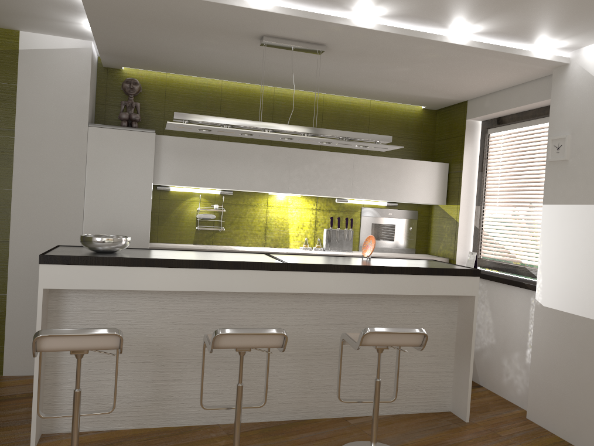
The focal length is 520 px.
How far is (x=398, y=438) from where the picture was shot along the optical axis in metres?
3.48

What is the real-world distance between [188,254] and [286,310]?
0.79m

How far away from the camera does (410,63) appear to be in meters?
4.01

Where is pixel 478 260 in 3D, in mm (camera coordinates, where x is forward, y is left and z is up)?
(5100, -1780, -368)

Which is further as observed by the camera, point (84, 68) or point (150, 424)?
point (84, 68)

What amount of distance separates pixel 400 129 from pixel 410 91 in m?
0.72

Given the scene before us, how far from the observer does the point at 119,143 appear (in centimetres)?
435

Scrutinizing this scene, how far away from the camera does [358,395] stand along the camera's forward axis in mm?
3802

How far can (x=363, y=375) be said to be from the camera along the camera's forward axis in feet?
12.5

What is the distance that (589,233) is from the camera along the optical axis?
3.51 meters

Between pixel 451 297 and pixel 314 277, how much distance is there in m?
1.22

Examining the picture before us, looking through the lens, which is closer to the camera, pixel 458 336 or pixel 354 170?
pixel 458 336

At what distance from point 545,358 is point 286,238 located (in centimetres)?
256

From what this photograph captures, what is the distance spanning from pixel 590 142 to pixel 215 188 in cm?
301

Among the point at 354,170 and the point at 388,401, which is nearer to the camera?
the point at 388,401

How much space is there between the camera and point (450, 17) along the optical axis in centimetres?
326

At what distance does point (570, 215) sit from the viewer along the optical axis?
368 centimetres

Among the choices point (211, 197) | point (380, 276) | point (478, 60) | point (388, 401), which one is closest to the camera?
point (388, 401)

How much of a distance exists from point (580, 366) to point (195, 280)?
265 cm

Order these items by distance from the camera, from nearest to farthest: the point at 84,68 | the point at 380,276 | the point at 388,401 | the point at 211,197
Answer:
the point at 388,401
the point at 380,276
the point at 84,68
the point at 211,197

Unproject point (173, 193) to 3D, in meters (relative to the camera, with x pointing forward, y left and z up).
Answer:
(4.94, 1.17, 0.28)

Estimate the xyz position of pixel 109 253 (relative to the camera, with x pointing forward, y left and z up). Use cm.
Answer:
(332, 120, -19)

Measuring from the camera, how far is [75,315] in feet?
10.6
